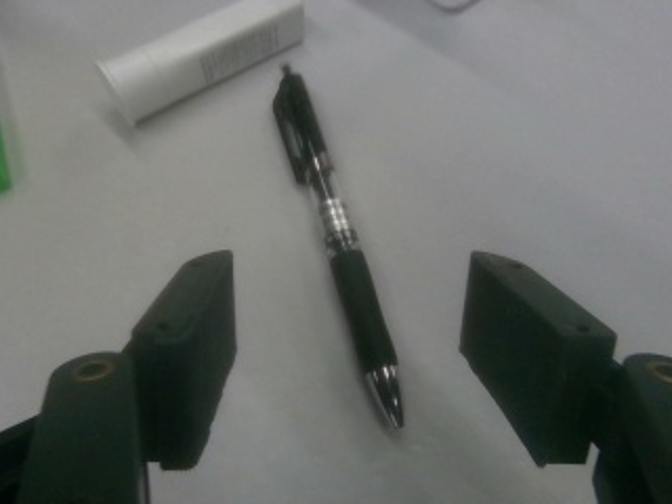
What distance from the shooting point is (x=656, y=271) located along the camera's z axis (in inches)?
6.22

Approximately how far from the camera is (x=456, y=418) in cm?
13.5

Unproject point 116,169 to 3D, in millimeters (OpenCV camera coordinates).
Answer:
(-88, -33, 177)

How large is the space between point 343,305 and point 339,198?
0.040 metres

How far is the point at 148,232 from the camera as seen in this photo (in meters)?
0.163

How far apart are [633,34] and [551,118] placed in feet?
0.225

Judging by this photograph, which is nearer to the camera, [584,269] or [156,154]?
[584,269]

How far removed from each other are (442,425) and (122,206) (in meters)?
0.135

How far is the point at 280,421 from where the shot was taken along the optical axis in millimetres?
134

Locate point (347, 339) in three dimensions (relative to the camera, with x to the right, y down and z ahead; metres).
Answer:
(0.003, 0.028, 0.146)

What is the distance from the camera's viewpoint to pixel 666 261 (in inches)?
6.30

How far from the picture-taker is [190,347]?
68mm

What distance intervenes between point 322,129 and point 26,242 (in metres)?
0.121

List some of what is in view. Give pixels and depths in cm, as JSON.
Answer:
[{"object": "black pen", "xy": [337, 236], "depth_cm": 15.2}]

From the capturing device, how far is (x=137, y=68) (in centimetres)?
16.9

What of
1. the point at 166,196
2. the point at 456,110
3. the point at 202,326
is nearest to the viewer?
the point at 202,326

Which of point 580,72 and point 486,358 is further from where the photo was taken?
point 580,72

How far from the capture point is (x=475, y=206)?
170 millimetres
